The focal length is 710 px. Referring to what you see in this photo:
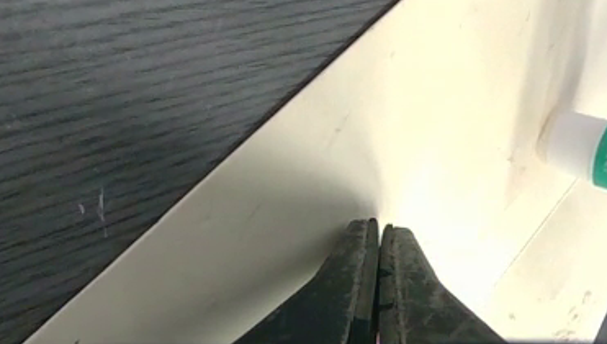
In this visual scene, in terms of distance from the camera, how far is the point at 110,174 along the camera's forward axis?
105 millimetres

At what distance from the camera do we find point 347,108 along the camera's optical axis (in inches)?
5.29

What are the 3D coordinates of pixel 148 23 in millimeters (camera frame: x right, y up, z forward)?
(-21, 21, 101)

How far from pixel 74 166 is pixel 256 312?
0.051 meters

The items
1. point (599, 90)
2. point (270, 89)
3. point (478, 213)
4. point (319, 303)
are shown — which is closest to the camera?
point (319, 303)

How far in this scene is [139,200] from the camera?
11.1 cm

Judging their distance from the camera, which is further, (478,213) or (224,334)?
(478,213)

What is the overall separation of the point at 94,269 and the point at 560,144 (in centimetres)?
13.2

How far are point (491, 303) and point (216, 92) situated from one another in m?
0.133

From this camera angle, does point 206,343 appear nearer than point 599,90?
Yes

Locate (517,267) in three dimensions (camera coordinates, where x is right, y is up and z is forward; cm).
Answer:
(6.7, -3.0, 21.6)

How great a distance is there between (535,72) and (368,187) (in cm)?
6.5

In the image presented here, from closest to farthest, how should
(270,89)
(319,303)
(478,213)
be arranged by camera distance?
(319,303), (270,89), (478,213)

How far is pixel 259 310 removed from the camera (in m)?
0.138

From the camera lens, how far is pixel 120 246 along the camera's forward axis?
0.365 ft

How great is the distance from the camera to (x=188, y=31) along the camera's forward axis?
4.15 inches

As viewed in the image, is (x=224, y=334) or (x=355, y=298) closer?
(x=355, y=298)

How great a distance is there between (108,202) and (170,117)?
15 millimetres

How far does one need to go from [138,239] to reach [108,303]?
0.011 metres

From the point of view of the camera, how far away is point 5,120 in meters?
0.092

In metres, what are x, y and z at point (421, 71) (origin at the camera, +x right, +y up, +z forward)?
(0.025, 0.021, 0.146)

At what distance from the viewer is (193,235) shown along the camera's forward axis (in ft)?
0.395

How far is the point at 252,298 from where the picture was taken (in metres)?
0.136
